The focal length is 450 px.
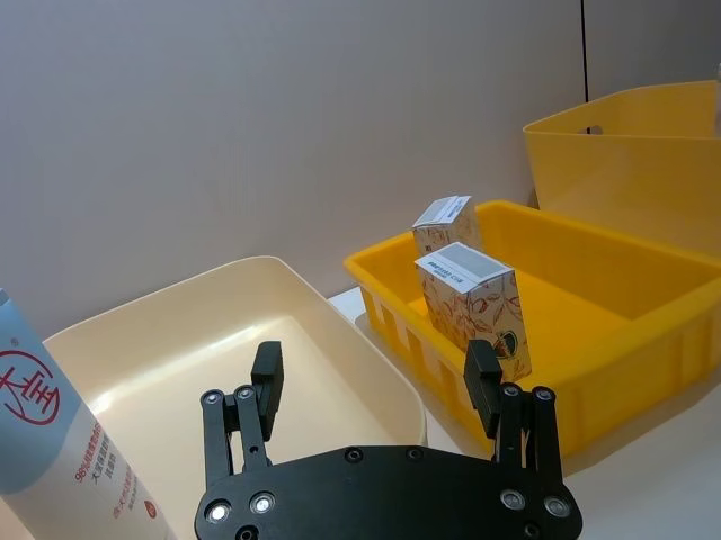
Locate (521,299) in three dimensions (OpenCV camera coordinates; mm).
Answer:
(146, 25, 400)

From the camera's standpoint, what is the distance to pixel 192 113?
405mm

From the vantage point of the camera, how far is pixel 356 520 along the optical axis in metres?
0.11

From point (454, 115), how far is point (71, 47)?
1.222ft

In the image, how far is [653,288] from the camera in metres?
0.30

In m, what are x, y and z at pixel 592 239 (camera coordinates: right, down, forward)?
(0.181, -0.026, 0.343)

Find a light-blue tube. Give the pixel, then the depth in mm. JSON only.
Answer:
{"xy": [62, 450], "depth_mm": 195}

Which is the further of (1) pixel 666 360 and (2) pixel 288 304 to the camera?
(2) pixel 288 304

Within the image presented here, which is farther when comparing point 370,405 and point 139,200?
point 139,200

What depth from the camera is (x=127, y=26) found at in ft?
1.20

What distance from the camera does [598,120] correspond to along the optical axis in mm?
549

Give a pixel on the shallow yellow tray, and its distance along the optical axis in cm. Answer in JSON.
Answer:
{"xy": [631, 326], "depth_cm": 23.2}

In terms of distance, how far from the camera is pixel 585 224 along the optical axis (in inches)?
13.91

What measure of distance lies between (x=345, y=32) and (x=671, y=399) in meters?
0.41

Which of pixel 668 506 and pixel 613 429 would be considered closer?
pixel 668 506

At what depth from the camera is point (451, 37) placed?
1.548ft

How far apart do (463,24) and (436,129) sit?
0.368 feet

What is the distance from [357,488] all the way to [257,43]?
406 millimetres

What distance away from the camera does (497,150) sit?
53.9 cm

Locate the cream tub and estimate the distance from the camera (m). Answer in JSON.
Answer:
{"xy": [170, 360], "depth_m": 0.452}
